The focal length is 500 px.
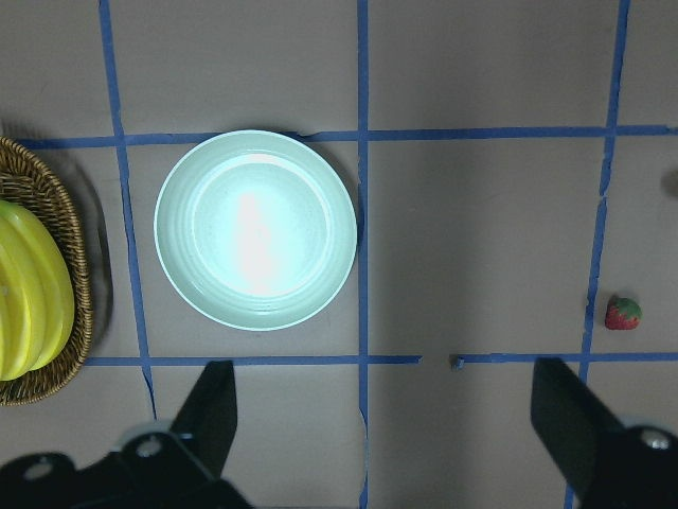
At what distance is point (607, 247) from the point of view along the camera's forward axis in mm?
501

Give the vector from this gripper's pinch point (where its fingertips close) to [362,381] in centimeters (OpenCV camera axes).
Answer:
(0.5, 10.1, 38.0)

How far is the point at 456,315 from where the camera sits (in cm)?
51.9

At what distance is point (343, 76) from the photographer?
1.520 feet

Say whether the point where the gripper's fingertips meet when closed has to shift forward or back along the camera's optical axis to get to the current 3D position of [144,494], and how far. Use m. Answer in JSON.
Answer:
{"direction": "back", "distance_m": 0.075}

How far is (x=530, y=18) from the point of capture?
1.474ft

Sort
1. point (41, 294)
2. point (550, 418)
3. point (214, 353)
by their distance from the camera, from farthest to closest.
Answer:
point (214, 353) > point (41, 294) > point (550, 418)

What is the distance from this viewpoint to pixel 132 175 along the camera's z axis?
488 mm

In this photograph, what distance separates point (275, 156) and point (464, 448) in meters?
0.381

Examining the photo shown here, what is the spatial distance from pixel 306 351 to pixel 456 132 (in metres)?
0.272

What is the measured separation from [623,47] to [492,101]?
0.419ft

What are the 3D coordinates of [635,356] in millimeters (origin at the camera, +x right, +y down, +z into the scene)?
(308, 112, 529)

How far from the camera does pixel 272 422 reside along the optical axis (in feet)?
1.814

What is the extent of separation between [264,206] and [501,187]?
23.4cm

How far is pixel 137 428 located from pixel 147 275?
0.177 meters

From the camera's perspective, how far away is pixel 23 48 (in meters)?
0.461

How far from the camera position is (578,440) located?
4.52 inches

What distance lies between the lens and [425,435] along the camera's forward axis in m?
0.555

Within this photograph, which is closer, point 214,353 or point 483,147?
point 483,147

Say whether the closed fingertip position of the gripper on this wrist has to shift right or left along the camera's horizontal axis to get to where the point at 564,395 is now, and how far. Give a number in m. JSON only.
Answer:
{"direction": "right", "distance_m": 0.042}

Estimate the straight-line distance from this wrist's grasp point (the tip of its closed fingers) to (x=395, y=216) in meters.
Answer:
0.345

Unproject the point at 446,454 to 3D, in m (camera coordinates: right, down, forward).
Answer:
(0.112, 0.228, 0.561)

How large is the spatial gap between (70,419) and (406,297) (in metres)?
0.401

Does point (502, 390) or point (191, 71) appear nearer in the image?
point (191, 71)

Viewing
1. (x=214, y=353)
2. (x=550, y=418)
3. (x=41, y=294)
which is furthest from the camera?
(x=214, y=353)

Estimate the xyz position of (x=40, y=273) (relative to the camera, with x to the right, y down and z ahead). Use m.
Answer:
(-0.284, 0.019, 0.456)
